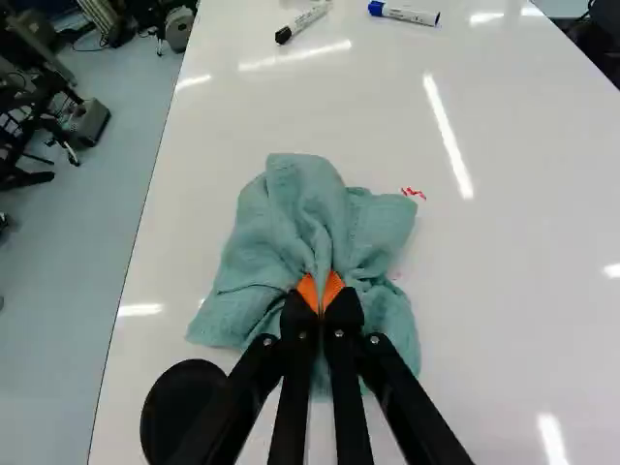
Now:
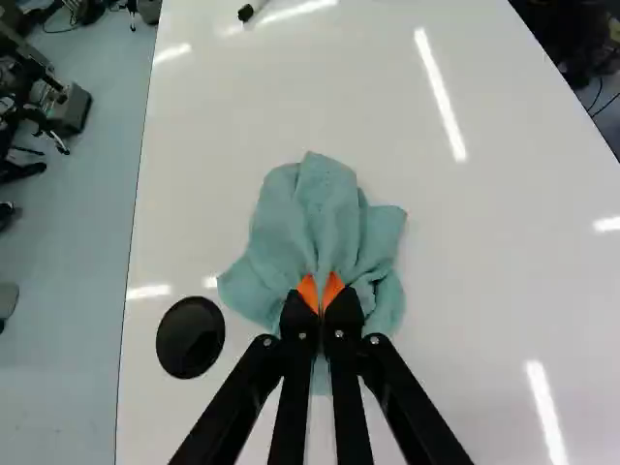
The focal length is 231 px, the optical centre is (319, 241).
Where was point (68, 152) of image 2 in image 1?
[78, 163]
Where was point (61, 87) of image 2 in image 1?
[81, 101]
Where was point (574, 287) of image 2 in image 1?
out of view
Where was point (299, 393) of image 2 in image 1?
on the gripper
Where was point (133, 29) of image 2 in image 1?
[159, 54]
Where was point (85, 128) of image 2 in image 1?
[100, 141]
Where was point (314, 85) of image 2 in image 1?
[357, 114]
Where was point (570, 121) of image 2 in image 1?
out of view
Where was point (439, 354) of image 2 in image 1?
out of view
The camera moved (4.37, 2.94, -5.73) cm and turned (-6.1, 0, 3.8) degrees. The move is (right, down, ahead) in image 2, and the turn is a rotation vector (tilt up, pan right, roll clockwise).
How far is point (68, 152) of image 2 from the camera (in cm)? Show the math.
In image 1: (78, 163)
Lens distortion: too large to triangulate
Depth by eye ≈ 162.7 cm
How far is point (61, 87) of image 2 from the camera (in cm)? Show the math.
In image 1: (81, 101)
Lens distortion: too large to triangulate
Depth by eye ≈ 160.5 cm
